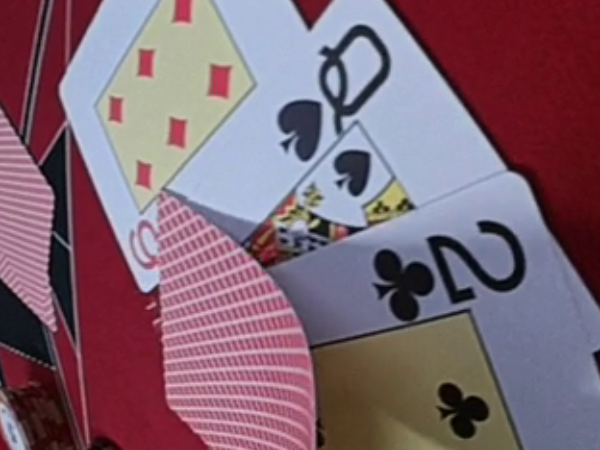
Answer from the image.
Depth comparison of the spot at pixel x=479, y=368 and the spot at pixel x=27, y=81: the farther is the spot at pixel x=27, y=81.
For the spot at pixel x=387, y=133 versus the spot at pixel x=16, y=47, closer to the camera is the spot at pixel x=387, y=133.
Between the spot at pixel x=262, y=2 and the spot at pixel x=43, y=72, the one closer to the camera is the spot at pixel x=262, y=2.
